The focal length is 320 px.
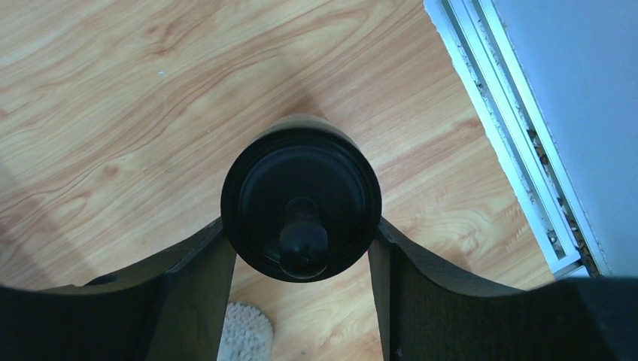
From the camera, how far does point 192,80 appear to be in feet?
0.764

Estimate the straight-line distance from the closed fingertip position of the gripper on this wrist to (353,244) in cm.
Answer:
3.2

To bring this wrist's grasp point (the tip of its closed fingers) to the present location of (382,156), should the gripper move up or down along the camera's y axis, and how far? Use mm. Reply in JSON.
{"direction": "up", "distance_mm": 37}

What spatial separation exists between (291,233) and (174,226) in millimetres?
195

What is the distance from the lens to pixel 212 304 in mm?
108

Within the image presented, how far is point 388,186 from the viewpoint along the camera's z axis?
25.8cm

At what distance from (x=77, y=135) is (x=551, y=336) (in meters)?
0.289

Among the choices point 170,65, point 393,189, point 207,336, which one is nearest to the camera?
point 207,336

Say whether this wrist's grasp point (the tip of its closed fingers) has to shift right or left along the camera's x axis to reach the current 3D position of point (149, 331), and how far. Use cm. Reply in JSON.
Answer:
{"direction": "left", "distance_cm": 2.9}

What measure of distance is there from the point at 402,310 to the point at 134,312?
2.60 inches

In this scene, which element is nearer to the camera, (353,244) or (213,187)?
(353,244)

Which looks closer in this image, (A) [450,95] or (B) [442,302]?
(B) [442,302]

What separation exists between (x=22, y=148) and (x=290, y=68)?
20.6cm

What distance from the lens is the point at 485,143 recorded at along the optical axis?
0.835 ft

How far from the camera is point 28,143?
0.773 feet

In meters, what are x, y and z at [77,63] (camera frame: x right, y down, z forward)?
(-0.168, -0.081, 0.226)

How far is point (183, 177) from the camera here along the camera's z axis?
0.812ft

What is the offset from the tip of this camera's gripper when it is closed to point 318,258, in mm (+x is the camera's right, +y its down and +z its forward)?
(7, 3, -58)

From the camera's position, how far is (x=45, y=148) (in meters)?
0.237

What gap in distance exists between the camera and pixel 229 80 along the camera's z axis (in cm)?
23.4

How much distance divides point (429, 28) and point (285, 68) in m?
0.109

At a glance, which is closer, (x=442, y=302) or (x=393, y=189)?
(x=442, y=302)

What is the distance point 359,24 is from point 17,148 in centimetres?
26.6

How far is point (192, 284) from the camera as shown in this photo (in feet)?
0.296

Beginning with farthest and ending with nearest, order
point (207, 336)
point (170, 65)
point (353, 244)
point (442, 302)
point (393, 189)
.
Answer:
point (393, 189), point (170, 65), point (353, 244), point (207, 336), point (442, 302)

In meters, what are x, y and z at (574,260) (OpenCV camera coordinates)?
(0.245, 0.078, 0.304)

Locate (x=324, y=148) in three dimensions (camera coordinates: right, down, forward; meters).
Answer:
(0.003, -0.011, 0.119)
